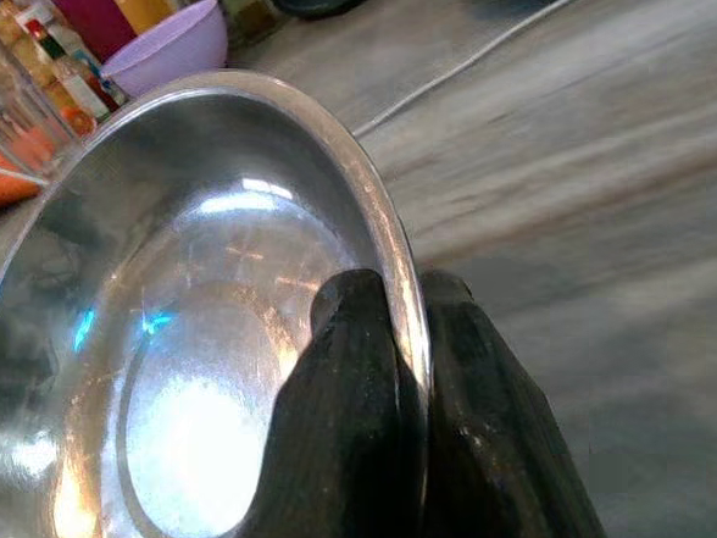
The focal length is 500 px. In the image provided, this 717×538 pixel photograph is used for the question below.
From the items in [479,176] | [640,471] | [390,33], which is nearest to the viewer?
[640,471]

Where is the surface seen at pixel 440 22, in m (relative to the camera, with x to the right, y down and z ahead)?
(0.058, -0.173, 0.347)

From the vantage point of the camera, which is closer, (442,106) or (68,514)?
(68,514)

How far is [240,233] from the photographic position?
0.150m

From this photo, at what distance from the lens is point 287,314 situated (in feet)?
0.438

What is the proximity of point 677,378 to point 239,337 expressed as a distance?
113 millimetres

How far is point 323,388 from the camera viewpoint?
0.061 meters

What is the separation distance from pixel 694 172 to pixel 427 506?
151 millimetres

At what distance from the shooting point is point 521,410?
6.0 cm

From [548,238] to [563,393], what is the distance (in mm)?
59

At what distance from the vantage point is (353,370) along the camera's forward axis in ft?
0.206

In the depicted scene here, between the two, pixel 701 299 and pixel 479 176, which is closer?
pixel 701 299

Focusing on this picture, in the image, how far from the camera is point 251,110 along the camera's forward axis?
0.369 feet

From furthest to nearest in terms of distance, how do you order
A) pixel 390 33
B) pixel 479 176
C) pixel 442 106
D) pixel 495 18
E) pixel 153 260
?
pixel 390 33, pixel 495 18, pixel 442 106, pixel 479 176, pixel 153 260

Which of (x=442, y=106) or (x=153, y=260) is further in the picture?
(x=442, y=106)

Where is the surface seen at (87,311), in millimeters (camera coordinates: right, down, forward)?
(-90, 14, 164)

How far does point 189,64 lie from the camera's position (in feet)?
1.470

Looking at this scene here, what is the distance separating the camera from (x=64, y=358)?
163mm

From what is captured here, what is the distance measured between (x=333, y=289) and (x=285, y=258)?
5.8 centimetres

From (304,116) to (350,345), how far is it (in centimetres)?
5.2

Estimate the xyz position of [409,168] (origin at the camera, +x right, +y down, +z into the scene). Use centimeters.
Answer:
(2.4, -4.8, 23.5)

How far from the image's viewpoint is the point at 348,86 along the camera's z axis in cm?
34.2

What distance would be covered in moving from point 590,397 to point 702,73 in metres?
0.146
